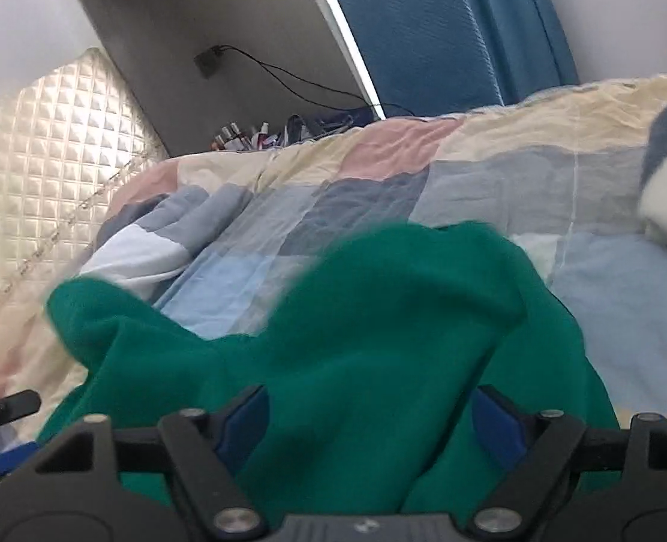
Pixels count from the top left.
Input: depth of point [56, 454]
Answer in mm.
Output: It's roughly 71mm from the lens.
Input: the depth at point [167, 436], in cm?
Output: Approximately 8.3cm.
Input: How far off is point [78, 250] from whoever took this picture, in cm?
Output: 97.3cm, roughly.
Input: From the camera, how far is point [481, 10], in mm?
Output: About 1751mm.
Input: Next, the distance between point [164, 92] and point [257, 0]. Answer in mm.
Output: They're about 443mm apart.
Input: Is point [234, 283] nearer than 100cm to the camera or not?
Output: yes
